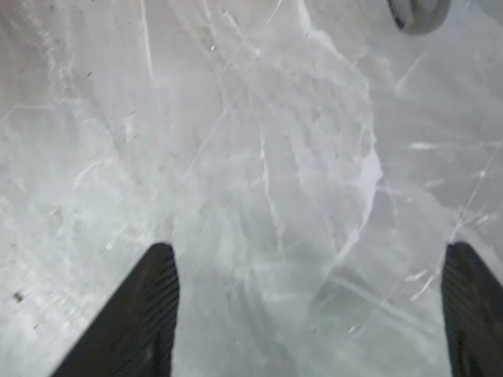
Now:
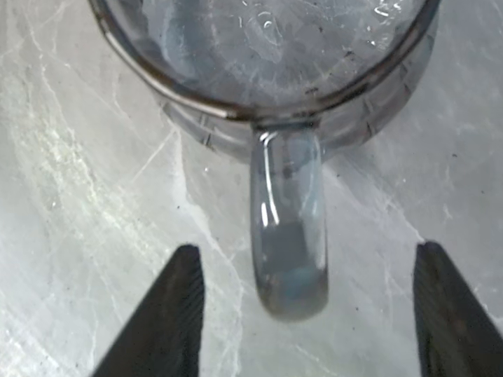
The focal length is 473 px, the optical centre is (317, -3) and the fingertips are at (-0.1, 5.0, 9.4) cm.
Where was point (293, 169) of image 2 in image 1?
out of view
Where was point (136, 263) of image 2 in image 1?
[283, 79]
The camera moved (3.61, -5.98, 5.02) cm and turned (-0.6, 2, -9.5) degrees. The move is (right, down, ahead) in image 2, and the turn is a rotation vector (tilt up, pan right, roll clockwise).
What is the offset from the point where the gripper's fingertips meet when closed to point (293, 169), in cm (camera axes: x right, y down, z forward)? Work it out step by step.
In image 1: out of view, so can't triangulate
Depth ≈ 9.9 cm
Right of the camera ≈ -0.5 cm
Down from the camera ≈ 3.4 cm
Offset = (right, down, depth) − fingertips = (-0.5, 3.4, 9.9) − (-0.1, 5.0, 9.4) = (-0.4, -1.6, 0.5) cm
Would closing now pinch that exact spot? maybe
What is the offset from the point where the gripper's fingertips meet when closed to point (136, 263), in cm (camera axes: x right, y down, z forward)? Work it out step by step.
In image 1: (283, 79)
Lens distortion: small
With the camera's turn undone = (283, 79) rotated by (0.6, -2, 9.5) degrees = (254, 66)
Parallax in y = 66 − 263 = -197 px
Pixels from centre = 66 − (-3) = 69 px
Depth = (focal length × move down − pixels from centre × move ahead) / parallax = (473 × (-5.98) − 69 × 5.02) / (-197) = (-2828.54 − 346.38) / (-197) = -3174.92 / (-197) = 16.1 cm
Right of the camera ≈ -6.2 cm
Down from the camera ≈ 8.5 cm
Offset = (right, down, depth) − fingertips = (-6.2, 8.5, 16.1) − (-0.1, 5.0, 9.4) = (-6.1, 3.5, 6.7) cm
Would closing now pinch that exact spot? no
